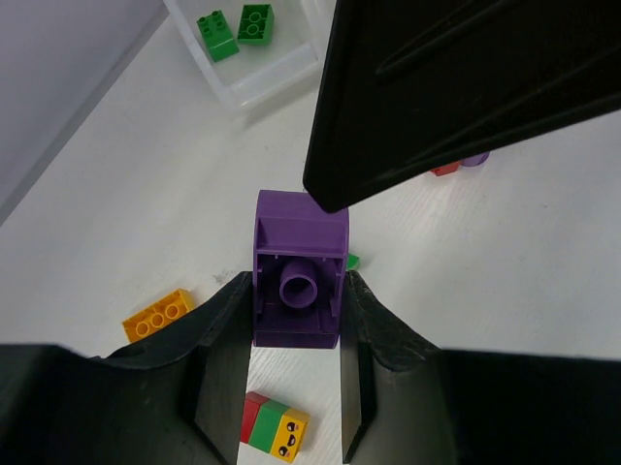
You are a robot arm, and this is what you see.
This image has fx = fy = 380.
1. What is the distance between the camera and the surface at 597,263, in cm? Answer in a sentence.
From where the picture was taken, the surface at 597,263 is about 31.9 cm away.
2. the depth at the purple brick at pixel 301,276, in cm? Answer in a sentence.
The purple brick at pixel 301,276 lies at roughly 12.3 cm from the camera.
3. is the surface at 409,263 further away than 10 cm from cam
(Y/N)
Y
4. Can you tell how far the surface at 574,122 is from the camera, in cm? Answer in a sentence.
In camera coordinates, the surface at 574,122 has a depth of 6.5 cm.
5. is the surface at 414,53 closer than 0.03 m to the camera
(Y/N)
N
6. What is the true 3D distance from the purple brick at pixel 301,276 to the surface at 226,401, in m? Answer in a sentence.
A string stretched from the purple brick at pixel 301,276 to the surface at 226,401 would measure 0.044 m.
